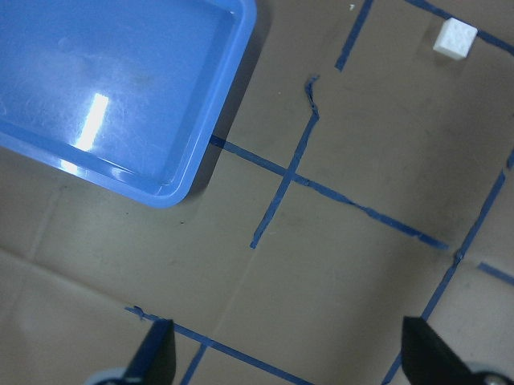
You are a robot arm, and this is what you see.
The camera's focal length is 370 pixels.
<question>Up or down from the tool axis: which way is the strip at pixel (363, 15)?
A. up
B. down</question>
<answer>A</answer>
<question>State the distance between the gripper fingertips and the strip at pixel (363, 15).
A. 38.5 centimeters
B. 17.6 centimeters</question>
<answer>A</answer>
